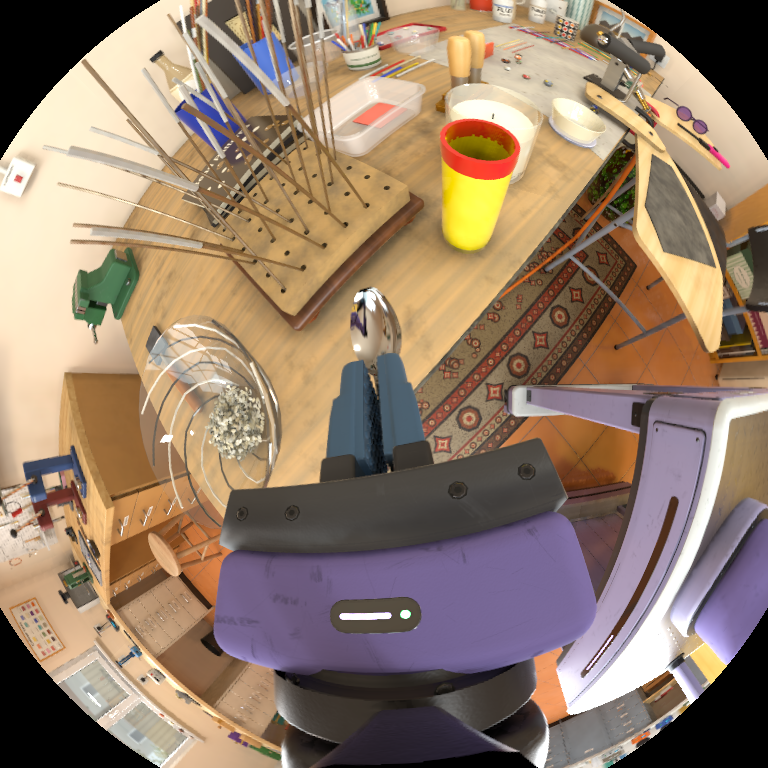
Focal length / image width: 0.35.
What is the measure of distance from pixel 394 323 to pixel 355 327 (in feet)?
0.072

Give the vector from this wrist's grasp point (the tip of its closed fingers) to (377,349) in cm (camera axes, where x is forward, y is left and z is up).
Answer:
(0.9, 0.1, 2.0)

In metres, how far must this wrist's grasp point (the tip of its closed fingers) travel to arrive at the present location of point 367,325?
0.034

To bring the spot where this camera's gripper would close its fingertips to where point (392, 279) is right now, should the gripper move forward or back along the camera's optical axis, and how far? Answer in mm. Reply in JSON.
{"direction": "forward", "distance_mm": 146}

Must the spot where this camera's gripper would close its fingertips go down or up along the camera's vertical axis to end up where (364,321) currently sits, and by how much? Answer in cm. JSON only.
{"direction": "up", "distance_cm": 3.5}

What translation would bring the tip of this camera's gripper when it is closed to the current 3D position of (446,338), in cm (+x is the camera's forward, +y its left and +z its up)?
(13.6, -6.6, 4.8)

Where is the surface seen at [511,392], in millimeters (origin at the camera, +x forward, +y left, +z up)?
(865, -446, -30)

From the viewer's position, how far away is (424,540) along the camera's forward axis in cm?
5.2

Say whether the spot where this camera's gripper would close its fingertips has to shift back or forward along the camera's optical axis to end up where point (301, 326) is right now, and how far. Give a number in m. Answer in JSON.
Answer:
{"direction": "forward", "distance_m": 0.141}

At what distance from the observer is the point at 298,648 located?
0.115ft

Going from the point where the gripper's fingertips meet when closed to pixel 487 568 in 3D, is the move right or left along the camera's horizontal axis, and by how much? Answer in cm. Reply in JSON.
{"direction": "right", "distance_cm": 2.3}

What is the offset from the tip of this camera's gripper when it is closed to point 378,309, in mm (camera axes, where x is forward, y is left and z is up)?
(4, 1, 40)

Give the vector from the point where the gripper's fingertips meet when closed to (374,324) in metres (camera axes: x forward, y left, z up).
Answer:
(0.008, 0.003, 0.033)

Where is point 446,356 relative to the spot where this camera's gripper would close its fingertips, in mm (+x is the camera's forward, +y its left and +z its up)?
(137, -66, 30)

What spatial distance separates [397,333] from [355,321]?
0.080ft

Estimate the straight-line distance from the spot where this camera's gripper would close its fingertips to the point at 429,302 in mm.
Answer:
172

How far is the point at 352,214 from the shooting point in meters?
0.230

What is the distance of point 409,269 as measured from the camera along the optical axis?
27.4 cm

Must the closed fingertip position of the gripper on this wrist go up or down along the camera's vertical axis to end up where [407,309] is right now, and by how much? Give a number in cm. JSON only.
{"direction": "up", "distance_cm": 8.0}

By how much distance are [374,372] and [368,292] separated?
4.1 cm
